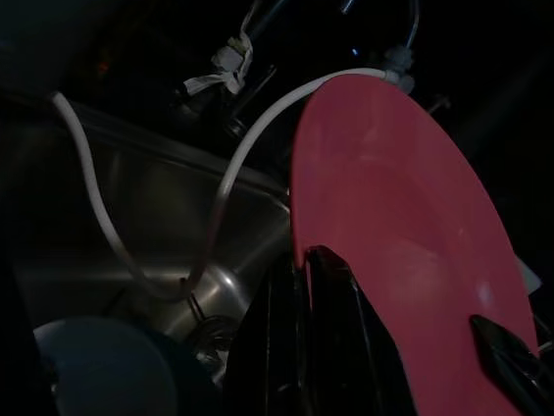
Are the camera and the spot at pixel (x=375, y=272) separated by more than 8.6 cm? Yes.
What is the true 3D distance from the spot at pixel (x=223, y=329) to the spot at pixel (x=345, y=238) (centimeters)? 45.6 cm.
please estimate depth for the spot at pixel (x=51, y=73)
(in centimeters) 27.5 cm.
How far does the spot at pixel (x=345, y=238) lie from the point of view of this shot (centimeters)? 15.3 cm.
